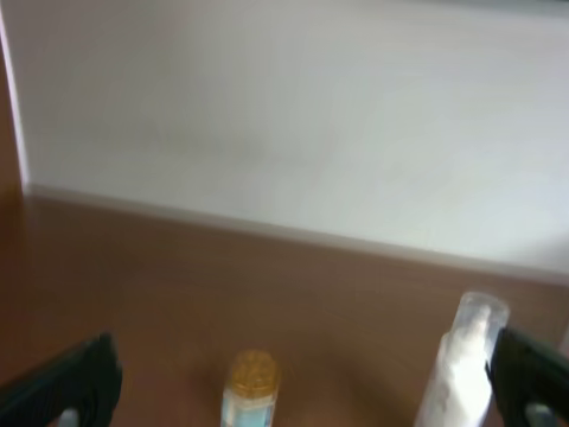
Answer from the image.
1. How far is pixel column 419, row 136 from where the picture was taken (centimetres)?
Somewhere near 57.6 centimetres.
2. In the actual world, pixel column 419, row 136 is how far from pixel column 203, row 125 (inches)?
It comes to 13.5 inches.
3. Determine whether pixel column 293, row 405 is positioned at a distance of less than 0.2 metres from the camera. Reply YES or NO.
NO
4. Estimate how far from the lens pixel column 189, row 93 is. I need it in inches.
Estimated at 24.5 inches.
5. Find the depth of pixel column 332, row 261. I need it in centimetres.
57.3 centimetres, roughly.
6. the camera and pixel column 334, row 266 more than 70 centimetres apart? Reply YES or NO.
NO
